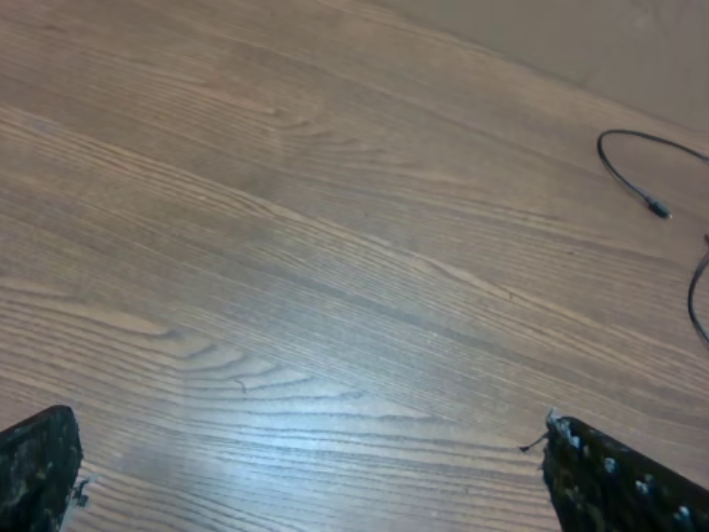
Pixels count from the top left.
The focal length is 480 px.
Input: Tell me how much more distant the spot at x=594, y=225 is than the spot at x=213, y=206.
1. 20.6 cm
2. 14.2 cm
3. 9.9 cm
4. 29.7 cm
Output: 2
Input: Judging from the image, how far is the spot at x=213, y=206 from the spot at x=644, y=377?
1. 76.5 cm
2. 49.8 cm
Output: 2
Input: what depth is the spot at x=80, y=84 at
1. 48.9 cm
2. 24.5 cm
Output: 1
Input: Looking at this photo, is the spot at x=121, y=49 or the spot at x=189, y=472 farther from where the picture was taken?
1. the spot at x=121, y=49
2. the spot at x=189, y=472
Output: 1
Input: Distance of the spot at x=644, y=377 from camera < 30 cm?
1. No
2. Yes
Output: 1
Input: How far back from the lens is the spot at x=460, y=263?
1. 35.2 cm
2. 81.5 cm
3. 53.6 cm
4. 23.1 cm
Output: 3
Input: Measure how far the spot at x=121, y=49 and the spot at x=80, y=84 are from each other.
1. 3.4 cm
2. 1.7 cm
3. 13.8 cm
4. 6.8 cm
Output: 4
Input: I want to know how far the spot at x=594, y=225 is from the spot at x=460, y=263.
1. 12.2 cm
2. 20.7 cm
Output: 2
